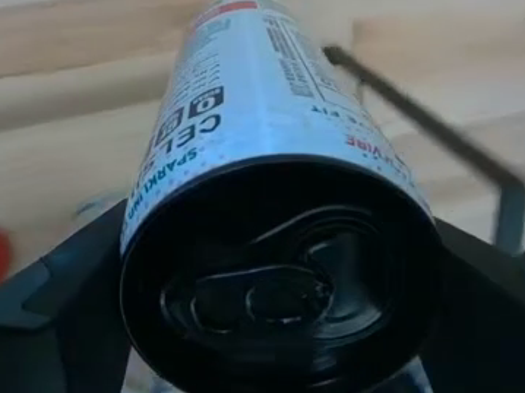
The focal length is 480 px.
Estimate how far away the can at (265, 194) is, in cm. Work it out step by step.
Real size ~ 4.7 cm
Opposite edges: (130, 194), (420, 194)
Apparent size = 420 - 130 = 290 px
Depth = focal length * real size / apparent size = 480 * 4.7 / 290 = 7.8 cm
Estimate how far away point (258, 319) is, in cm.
7.8
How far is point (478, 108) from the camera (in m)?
0.34
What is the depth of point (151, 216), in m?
0.07
